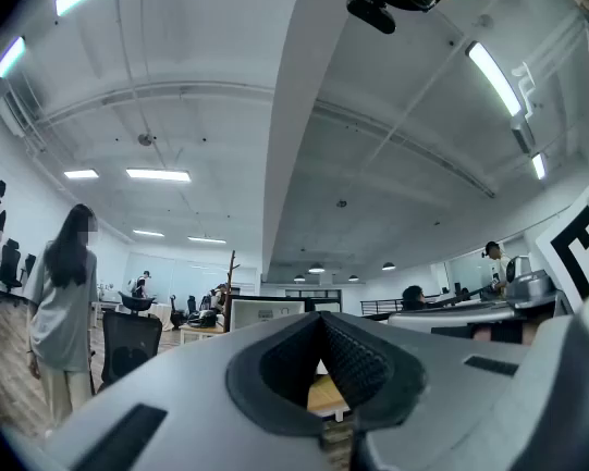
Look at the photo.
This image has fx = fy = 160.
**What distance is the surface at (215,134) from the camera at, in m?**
2.31 m

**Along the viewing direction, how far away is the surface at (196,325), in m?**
1.97 m

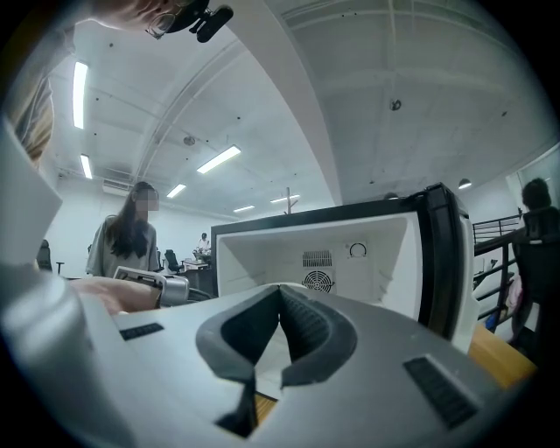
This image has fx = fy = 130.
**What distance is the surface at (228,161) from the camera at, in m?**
3.36 m

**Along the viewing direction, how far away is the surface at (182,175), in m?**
3.57 m

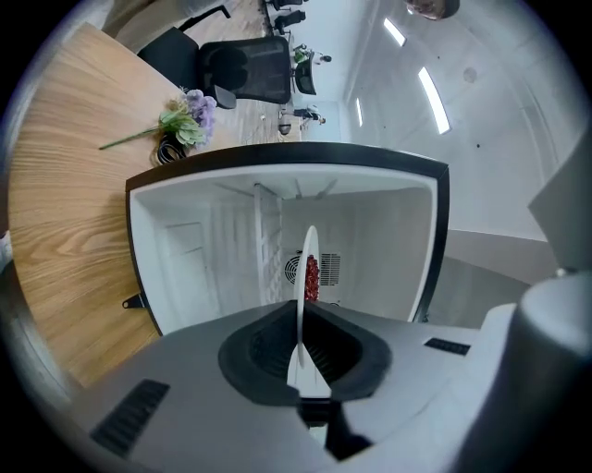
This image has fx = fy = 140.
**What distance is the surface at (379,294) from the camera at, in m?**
0.21 m

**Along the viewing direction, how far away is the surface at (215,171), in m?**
0.12 m

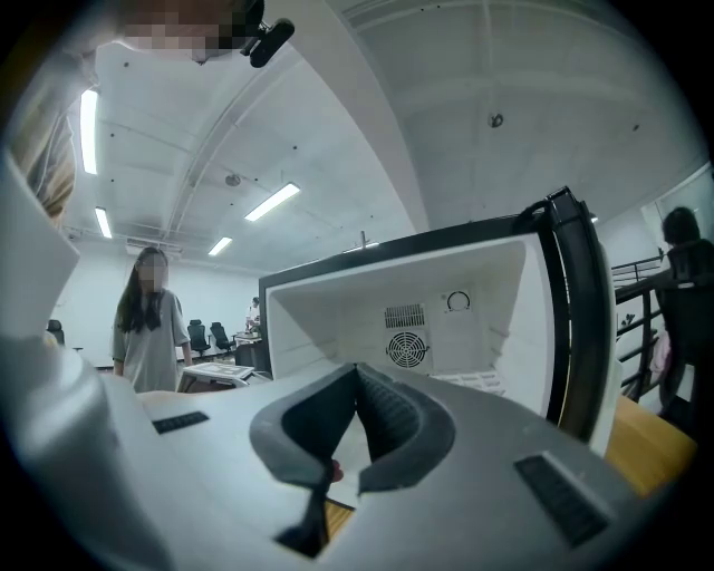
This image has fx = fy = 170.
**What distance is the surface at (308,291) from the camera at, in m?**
0.27 m

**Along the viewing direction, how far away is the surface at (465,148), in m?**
1.98 m

